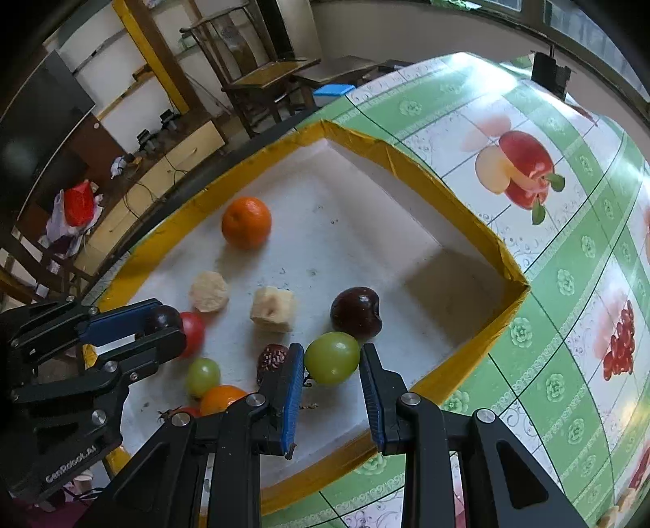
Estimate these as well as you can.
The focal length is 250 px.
**Question:** Quick check: the green grape at pixel (332,356) wider than 5.4 centimeters?
A) No
B) Yes
**Answer:** A)

**Question:** In terms of distance to the camera, which is greater: the green grape at pixel (332,356) or the red tomato at pixel (193,323)?
A) the green grape
B) the red tomato
**Answer:** B)

**Question:** Using depth, how far is the red tomato at pixel (193,323) from the pale round slice at pixel (208,292)?
A) 2.4 centimeters
B) 0.3 centimeters
C) 0.6 centimeters
D) 1.2 centimeters
**Answer:** A)

